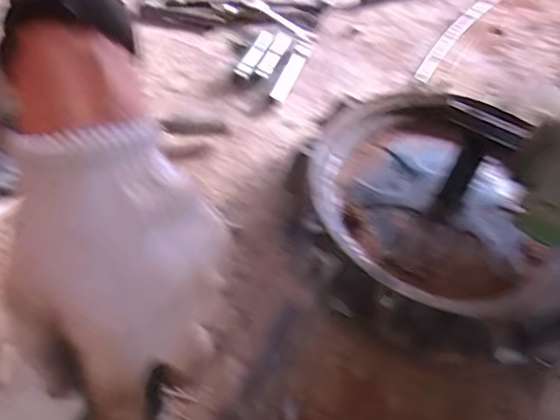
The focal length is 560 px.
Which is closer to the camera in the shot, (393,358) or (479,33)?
(393,358)

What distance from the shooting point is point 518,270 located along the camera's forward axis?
595 millimetres

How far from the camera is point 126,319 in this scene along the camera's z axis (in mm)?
266

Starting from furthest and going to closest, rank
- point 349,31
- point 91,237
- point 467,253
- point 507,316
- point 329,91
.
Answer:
point 349,31
point 329,91
point 467,253
point 507,316
point 91,237

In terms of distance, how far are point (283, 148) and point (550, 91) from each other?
42.0 cm

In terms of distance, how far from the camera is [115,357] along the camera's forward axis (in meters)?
0.272

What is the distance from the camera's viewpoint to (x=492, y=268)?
592 millimetres

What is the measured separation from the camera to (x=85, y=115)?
0.917 ft

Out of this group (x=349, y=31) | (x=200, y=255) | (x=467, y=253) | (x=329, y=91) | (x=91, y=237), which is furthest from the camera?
(x=349, y=31)

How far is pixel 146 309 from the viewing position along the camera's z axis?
269mm

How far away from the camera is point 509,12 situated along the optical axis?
0.961 meters

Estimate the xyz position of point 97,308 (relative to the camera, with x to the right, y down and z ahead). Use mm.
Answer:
(-86, 47, 263)

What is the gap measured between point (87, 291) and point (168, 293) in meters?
0.038

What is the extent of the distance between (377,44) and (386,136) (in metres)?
0.257

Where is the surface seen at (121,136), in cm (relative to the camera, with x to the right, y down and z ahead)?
(-8.1, -3.7, 28.5)

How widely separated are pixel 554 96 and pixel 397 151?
305mm

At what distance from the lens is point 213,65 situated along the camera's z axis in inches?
32.35

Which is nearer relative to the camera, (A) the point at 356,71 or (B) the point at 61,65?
(B) the point at 61,65

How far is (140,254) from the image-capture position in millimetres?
268

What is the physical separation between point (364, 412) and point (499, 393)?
135 millimetres

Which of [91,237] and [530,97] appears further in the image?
[530,97]

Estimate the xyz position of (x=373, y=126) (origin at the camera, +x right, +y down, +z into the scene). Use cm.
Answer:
(11.6, -10.4, 70.1)

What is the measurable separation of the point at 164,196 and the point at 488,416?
401mm
